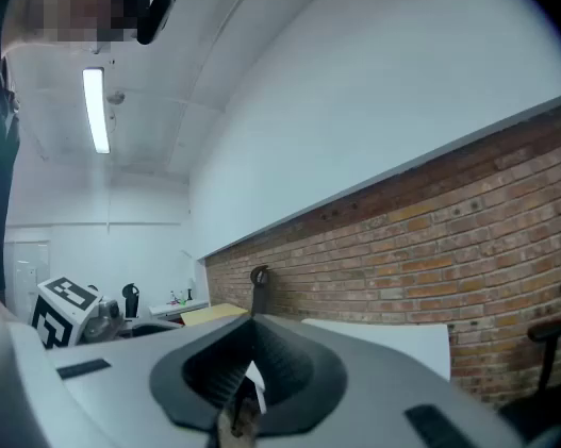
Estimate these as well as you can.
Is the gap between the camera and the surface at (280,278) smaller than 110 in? Yes.
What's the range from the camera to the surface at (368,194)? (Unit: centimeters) 77.9
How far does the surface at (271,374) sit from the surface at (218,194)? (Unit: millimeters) 1846
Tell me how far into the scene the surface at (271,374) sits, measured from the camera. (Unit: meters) 0.073
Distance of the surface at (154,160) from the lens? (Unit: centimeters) 219.7
